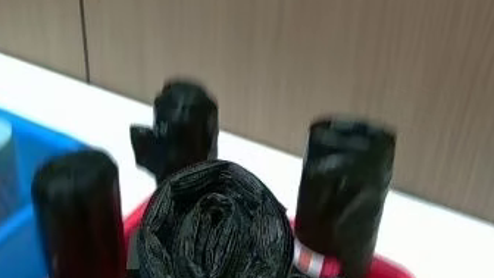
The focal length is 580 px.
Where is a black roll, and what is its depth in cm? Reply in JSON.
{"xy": [75, 190], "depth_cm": 26.4}
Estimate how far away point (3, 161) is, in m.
0.436
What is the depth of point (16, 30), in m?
0.721
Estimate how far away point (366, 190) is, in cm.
29.4
